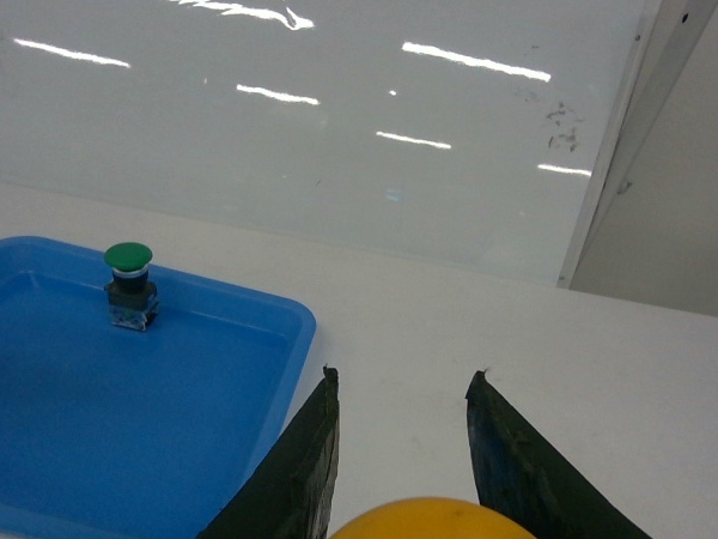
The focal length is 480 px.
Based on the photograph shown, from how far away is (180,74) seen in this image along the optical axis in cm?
60.3

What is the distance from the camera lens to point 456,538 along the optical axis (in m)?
0.06

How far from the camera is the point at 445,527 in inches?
2.42

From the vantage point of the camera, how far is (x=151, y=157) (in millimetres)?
634

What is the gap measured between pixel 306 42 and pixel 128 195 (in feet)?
1.01

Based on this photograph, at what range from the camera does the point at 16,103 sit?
24.33 inches

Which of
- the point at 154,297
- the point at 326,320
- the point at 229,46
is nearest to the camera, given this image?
the point at 154,297

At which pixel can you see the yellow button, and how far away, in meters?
(427, 531), 0.061 meters

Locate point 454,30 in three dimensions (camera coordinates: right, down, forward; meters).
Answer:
(0.114, -0.285, 0.589)

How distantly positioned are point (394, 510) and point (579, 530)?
0.080ft

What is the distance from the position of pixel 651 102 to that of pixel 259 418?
0.57m

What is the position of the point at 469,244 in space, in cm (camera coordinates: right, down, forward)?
(15.1, -3.2, 66.5)

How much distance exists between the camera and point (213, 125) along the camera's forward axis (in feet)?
2.04

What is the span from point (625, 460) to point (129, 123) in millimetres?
670

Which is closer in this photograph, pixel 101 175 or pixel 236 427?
pixel 236 427

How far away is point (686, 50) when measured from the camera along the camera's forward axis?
54.9cm

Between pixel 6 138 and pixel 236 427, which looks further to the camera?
pixel 6 138

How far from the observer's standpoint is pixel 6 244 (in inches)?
18.36
